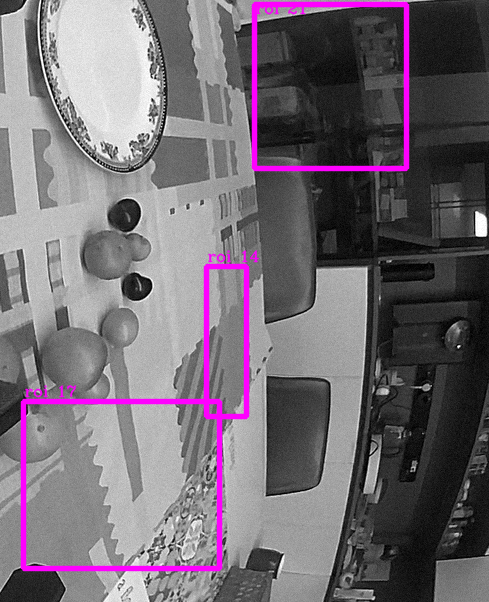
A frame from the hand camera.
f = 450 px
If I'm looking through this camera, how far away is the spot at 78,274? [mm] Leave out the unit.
348
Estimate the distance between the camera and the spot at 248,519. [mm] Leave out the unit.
985
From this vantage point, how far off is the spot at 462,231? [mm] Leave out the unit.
1463
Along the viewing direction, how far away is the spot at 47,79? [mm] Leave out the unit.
267
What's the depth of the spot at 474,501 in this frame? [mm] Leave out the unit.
2019
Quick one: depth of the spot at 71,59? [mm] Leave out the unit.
305
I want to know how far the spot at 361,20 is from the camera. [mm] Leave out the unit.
1248
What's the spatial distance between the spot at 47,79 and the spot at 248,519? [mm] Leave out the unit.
1006
